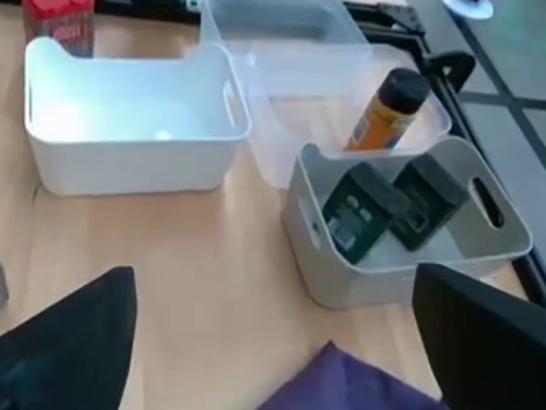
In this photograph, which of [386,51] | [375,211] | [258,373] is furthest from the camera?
[386,51]

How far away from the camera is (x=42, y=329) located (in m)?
0.074

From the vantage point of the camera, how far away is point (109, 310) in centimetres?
8.7

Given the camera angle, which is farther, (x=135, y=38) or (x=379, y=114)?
(x=135, y=38)

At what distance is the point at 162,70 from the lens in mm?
542

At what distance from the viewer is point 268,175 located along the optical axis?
22.11 inches

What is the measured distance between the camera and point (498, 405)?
0.265 feet

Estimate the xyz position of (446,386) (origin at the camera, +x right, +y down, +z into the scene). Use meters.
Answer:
(0.030, 0.032, 0.096)

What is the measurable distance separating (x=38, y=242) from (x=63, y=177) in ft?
0.202

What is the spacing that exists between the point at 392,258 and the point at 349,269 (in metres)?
0.126

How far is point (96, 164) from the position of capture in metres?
0.441

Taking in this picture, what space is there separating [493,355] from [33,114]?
51.1 centimetres

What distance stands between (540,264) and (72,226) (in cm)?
46.8

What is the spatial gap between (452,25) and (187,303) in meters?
2.961

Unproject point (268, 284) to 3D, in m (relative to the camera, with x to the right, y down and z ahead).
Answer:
(-0.006, 0.073, 0.482)

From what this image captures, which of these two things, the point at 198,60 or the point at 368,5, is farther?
the point at 368,5

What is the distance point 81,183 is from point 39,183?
0.054 meters

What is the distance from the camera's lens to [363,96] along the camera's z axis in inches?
27.41

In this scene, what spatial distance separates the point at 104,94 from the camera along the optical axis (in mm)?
536

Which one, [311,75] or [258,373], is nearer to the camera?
[258,373]

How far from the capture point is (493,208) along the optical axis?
53.7 cm

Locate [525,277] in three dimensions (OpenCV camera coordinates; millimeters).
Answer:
(256, 74, 561)

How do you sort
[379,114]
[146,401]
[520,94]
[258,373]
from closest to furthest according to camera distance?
[146,401], [258,373], [379,114], [520,94]
